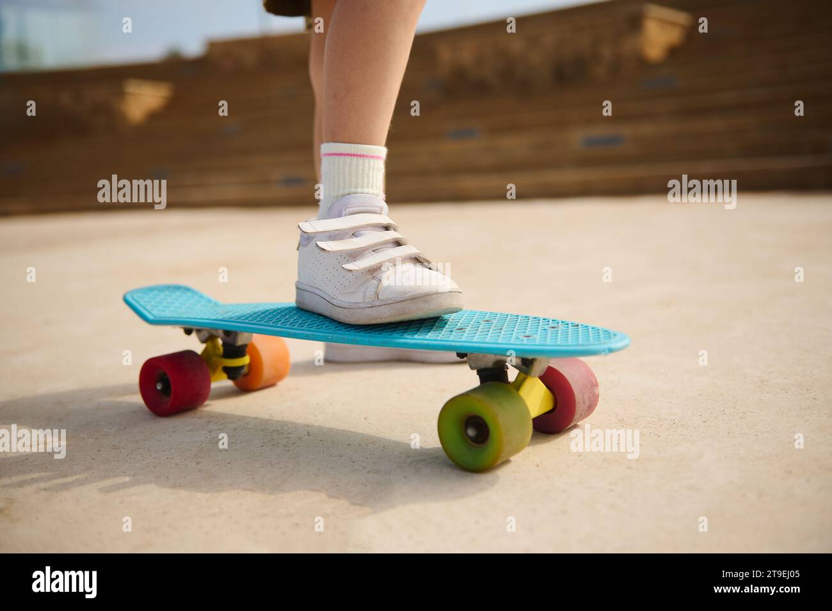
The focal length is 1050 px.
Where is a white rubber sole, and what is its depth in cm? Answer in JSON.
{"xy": [377, 308], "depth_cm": 106.8}
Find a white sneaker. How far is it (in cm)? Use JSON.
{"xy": [368, 268], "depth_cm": 107.4}
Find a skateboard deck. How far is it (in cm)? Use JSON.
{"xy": [377, 334], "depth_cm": 107.5}
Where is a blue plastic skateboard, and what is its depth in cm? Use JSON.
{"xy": [461, 334], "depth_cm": 105.6}
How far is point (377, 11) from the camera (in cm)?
112.5
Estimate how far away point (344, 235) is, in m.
1.12
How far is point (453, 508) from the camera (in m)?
0.94
